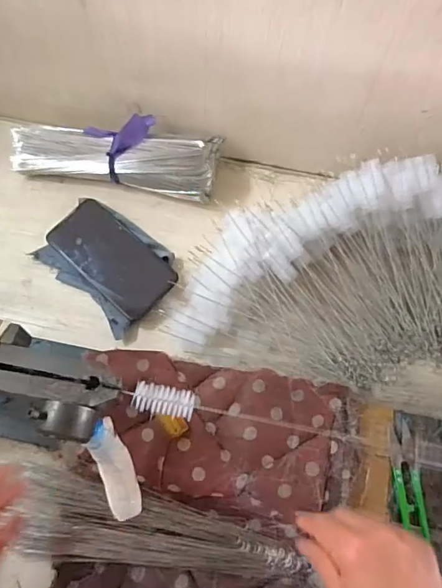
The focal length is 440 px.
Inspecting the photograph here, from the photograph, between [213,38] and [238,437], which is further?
[213,38]

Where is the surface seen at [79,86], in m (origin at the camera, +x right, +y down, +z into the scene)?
(-0.180, -0.266, 0.562)

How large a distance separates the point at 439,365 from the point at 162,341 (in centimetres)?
31.8

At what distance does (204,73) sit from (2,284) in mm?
344

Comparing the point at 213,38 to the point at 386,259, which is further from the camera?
the point at 386,259

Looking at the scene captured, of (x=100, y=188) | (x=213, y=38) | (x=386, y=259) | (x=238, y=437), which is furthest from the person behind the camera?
(x=100, y=188)

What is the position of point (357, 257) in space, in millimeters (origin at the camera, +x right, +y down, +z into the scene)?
(161, -43, 520)

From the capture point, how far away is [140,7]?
1.503 feet

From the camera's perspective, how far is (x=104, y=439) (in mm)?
339

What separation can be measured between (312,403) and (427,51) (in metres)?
0.369

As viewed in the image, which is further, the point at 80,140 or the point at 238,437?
the point at 80,140

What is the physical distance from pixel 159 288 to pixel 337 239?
0.217 meters

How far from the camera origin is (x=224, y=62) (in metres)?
0.491

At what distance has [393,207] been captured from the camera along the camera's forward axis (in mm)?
510

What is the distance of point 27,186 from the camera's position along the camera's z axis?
0.579 m

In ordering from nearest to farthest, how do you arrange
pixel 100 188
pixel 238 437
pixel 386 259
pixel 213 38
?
pixel 238 437, pixel 213 38, pixel 386 259, pixel 100 188

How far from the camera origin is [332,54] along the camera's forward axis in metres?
0.461

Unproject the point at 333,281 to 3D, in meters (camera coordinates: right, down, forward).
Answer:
(0.130, -0.014, 0.511)

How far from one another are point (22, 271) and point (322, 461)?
0.399 metres

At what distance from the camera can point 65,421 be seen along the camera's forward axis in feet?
1.007

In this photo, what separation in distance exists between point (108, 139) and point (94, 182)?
5.8 cm

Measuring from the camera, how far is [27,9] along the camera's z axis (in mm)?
474

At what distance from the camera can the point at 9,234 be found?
550mm
